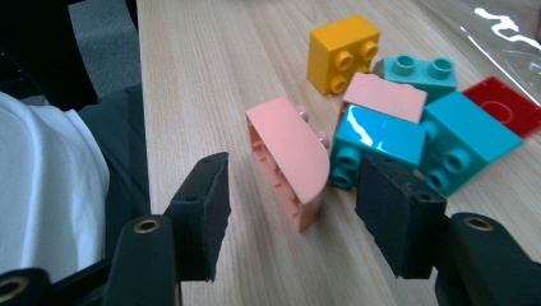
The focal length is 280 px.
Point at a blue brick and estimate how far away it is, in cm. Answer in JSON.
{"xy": [470, 140], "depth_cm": 10.3}
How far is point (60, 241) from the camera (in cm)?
15.8
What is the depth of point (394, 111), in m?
0.112
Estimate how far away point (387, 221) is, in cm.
7.7
